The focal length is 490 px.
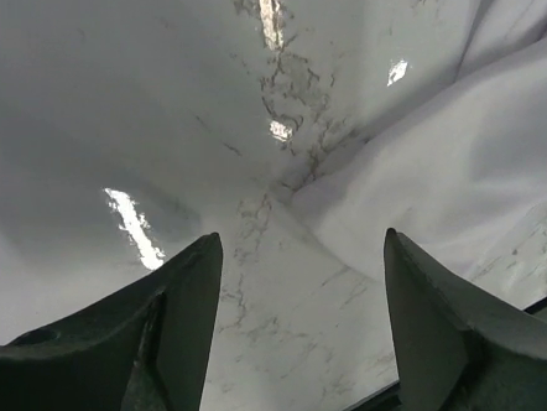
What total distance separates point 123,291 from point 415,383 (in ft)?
0.21

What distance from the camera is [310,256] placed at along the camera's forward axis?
200mm

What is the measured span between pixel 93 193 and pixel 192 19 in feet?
0.17

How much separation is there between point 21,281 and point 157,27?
84mm

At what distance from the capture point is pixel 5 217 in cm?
12.1

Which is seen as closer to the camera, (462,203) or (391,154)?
(391,154)

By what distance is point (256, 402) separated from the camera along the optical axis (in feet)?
1.00

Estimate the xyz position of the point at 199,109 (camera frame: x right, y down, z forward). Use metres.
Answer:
(-0.018, -0.024, 0.121)

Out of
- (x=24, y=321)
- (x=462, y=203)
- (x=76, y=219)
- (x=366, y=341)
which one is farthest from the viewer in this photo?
(x=366, y=341)

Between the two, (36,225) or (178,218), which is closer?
(36,225)

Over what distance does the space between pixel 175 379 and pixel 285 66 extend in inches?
3.02

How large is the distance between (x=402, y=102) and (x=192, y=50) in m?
0.07

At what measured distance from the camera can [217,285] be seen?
0.14 m

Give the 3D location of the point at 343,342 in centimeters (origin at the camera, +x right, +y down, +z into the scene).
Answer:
(4.2, 8.2, 29.5)

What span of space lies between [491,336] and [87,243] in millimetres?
110

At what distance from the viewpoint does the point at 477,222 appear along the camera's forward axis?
198mm

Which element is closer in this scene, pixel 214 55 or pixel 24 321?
pixel 214 55

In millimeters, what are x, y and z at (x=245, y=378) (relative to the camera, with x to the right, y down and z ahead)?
(-15, 92, 267)

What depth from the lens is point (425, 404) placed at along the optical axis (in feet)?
0.32

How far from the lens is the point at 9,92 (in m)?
0.10

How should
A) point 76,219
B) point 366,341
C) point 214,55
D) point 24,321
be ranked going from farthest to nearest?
point 366,341 → point 24,321 → point 76,219 → point 214,55

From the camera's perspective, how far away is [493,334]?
70 millimetres

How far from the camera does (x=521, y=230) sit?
0.29 m
